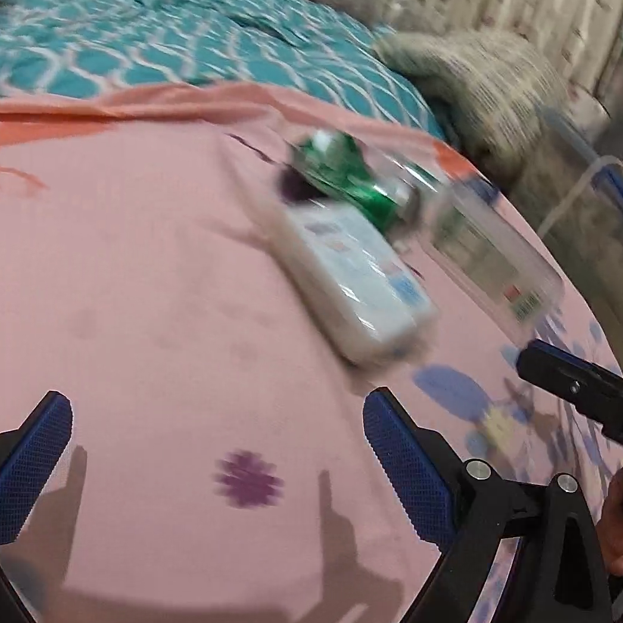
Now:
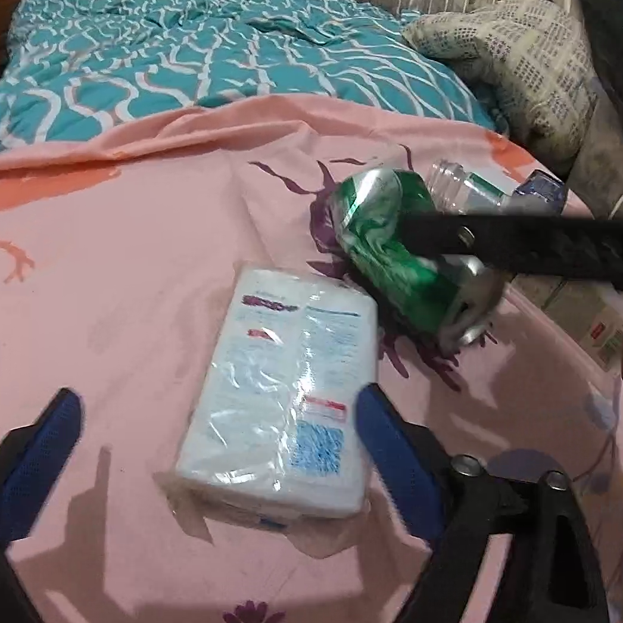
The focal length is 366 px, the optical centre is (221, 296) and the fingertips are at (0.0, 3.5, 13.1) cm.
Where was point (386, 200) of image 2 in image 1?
[339, 154]
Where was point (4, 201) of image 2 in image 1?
[9, 137]
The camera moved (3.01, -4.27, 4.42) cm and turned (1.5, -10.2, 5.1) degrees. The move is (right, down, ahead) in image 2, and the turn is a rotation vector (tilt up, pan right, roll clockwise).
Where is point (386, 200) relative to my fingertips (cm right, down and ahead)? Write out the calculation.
In image 1: (339, 154)
Lens distortion: too large to triangulate
Estimated depth ≈ 17.8 cm
Right of the camera ≈ 8.9 cm
Down from the camera ≈ -5.2 cm
Offset = (right, down, depth) - fingertips = (8.9, -5.2, 17.8) - (0.0, 3.5, 13.1) = (8.9, -8.7, 4.7) cm
Would the fingertips close on that exact spot? no
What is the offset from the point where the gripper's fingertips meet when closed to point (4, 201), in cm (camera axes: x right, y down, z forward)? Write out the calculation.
In image 1: (9, 137)
Lens distortion: too large to triangulate
Estimated depth ≈ 26.9 cm
Right of the camera ≈ -18.8 cm
Down from the camera ≈ -8.3 cm
Offset = (right, down, depth) - fingertips = (-18.8, -8.3, 26.9) - (0.0, 3.5, 13.1) = (-18.8, -11.8, 13.8) cm
Would the fingertips close on that exact spot? no
